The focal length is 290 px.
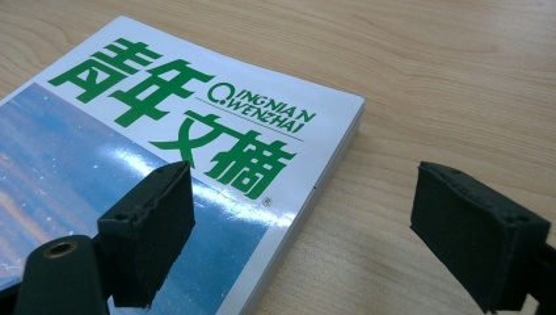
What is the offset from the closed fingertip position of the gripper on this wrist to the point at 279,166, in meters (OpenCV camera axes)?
(-0.008, -0.003, 0.017)

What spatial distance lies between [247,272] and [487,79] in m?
0.180

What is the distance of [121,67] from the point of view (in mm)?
174

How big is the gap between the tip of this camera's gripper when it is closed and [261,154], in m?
0.028

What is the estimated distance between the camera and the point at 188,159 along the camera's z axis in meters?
0.136

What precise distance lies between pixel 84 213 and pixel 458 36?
247 mm

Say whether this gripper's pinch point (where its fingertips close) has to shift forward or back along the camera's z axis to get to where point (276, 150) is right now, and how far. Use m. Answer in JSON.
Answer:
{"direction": "forward", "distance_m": 0.021}

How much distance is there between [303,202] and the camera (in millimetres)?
119

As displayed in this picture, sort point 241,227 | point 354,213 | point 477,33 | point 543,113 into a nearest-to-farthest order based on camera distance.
point 241,227 < point 354,213 < point 543,113 < point 477,33

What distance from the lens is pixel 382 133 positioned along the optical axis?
0.521 ft

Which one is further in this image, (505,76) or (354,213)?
(505,76)

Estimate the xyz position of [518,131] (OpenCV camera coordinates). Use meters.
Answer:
(0.131, -0.014, 0.154)

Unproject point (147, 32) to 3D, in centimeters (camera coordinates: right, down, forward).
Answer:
(-8.7, -8.4, 19.0)

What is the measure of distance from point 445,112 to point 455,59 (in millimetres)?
47

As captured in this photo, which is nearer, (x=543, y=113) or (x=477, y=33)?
(x=543, y=113)

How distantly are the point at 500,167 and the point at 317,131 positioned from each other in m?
0.096

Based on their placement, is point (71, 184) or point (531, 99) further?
point (531, 99)

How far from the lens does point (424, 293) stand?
118 millimetres

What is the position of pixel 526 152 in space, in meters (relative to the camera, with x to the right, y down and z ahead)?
(0.130, -0.002, 0.147)

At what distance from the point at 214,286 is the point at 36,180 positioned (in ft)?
0.344

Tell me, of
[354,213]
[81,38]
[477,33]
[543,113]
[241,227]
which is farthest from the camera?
[81,38]

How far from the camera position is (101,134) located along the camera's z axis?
0.148m

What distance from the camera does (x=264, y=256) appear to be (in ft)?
0.359

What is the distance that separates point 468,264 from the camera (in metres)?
0.071

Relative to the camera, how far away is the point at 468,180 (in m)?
0.077

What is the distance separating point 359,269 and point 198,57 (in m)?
0.147

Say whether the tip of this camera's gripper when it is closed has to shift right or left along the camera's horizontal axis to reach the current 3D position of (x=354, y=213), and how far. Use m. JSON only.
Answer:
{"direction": "right", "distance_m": 0.028}
